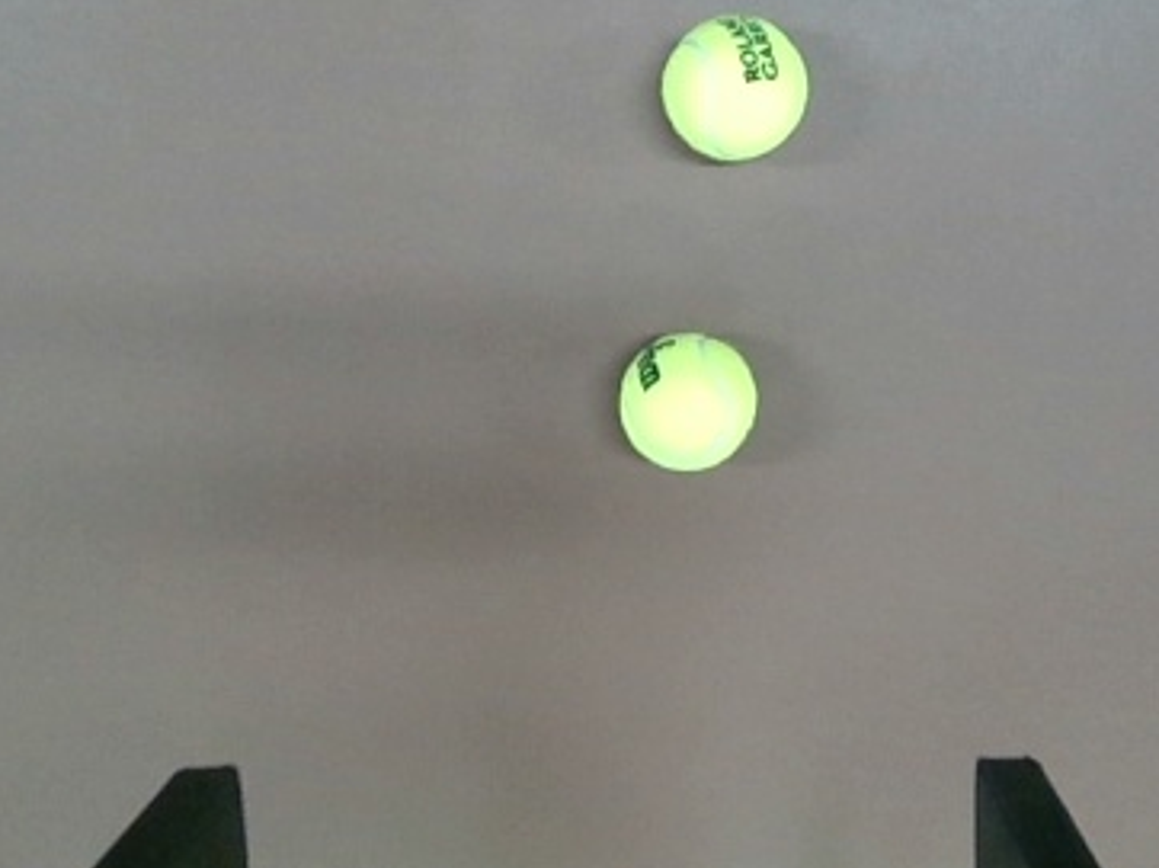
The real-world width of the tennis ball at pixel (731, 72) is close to 6.6 centimeters.
